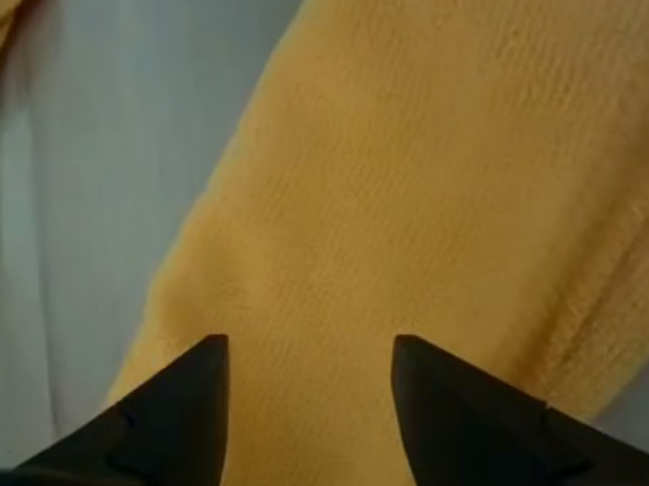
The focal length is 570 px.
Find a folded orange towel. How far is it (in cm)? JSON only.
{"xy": [405, 176], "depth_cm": 12.2}
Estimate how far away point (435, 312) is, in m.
0.119
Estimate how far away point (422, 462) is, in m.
0.091
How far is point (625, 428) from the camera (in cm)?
11.9
